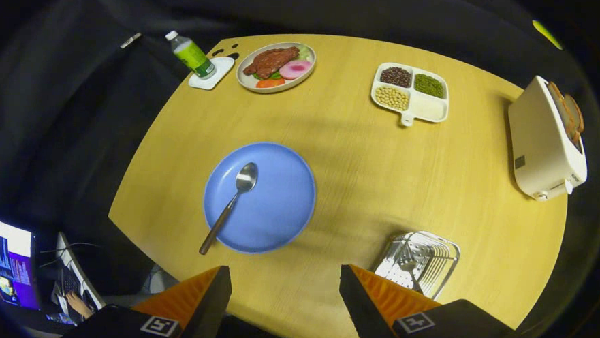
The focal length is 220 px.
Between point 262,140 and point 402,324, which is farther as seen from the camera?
point 262,140

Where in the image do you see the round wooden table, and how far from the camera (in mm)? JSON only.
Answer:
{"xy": [364, 156], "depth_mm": 367}

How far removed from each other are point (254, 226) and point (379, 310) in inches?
11.55

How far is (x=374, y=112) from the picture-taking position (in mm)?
401

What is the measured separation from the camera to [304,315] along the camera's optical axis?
0.897 ft

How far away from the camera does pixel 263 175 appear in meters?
0.38

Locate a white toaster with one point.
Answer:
(547, 140)

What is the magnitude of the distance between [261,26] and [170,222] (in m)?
0.73

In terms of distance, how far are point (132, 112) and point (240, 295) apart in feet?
3.02

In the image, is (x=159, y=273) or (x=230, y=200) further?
(x=159, y=273)

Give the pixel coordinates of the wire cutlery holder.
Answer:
(418, 262)

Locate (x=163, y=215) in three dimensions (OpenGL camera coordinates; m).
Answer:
(-0.293, -0.110, -0.405)

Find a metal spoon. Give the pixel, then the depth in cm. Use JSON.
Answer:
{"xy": [231, 204], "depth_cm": 36.0}

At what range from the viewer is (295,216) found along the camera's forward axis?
1.114ft

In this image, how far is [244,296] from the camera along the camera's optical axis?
0.31 metres

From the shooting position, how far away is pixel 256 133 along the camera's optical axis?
1.431 feet

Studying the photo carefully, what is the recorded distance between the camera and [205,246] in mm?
320

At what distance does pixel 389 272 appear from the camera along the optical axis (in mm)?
253

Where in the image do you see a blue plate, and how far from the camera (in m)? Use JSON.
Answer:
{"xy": [272, 204], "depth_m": 0.357}

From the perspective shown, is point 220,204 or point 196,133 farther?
point 196,133

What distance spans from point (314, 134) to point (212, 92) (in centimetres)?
33.6

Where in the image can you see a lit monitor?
(7, 257)

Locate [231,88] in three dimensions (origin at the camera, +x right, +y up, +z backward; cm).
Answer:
(-17.3, 24.0, -52.4)
